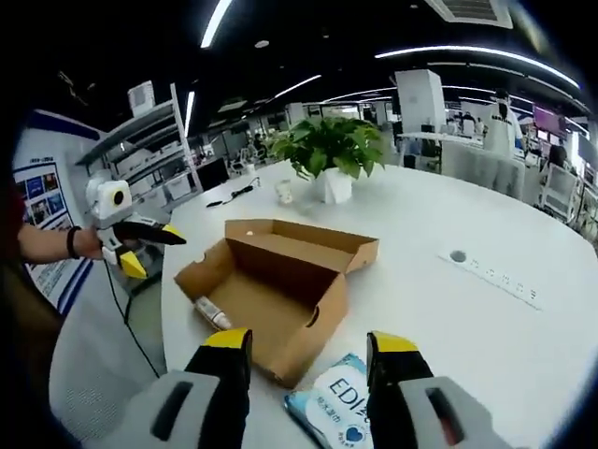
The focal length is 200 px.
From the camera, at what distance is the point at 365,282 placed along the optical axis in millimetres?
349

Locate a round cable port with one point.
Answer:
(458, 255)

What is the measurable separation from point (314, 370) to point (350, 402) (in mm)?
102

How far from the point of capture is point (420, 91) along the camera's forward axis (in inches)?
133.82

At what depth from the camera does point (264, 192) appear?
96.4 cm

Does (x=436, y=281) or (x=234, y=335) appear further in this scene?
(x=436, y=281)

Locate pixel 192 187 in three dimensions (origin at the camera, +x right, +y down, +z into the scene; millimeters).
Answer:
(-1368, -636, 1982)

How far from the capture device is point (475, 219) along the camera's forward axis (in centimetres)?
42.6

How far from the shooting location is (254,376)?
9.00 inches

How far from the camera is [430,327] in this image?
0.23 m

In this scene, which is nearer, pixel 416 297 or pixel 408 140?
pixel 416 297

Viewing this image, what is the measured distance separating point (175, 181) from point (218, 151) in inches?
174.45

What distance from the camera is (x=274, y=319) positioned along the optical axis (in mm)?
312

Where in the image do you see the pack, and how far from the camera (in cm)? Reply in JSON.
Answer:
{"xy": [338, 404], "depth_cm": 13.6}

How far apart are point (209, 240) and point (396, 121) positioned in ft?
19.74

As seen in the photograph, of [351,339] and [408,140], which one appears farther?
[408,140]

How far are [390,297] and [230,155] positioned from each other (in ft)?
21.35

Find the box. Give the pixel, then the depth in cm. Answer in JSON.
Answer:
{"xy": [271, 285], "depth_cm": 38.4}

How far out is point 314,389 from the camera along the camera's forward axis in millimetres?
156

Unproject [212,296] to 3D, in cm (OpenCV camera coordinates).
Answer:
(-21.1, 12.0, 38.5)
